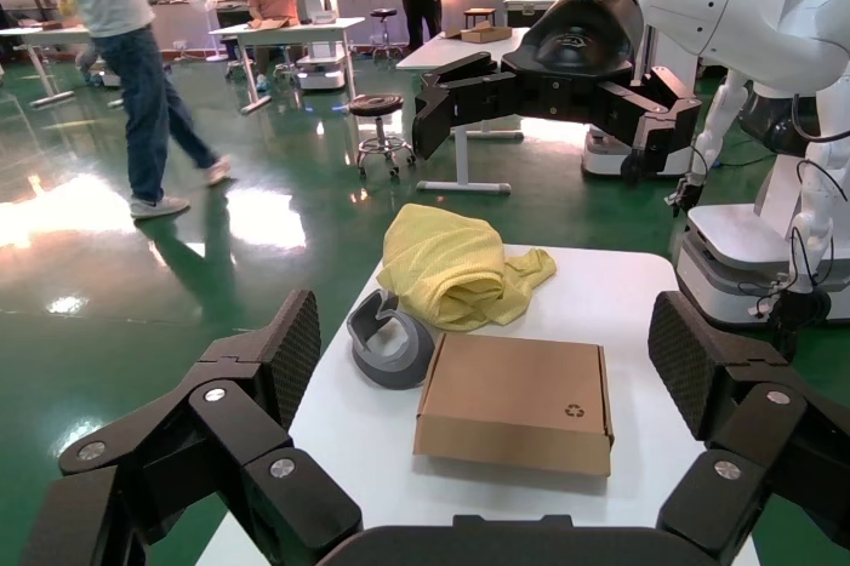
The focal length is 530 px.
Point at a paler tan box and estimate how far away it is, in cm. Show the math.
Pixel: (517, 395)
Opposite edges: (424, 391), (607, 411)
Size in the image = sqrt((607 - 424)^2 + (411 - 391)^2) = 184 px
True size: about 23.2 cm
Depth = focal length * true size / size in the image = 530 * 23.2 / 184 = 66.8 cm
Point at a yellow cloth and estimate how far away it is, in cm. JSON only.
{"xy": [455, 268], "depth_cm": 94.0}
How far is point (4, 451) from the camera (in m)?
1.723
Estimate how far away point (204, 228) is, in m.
2.961
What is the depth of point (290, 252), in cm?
277.8
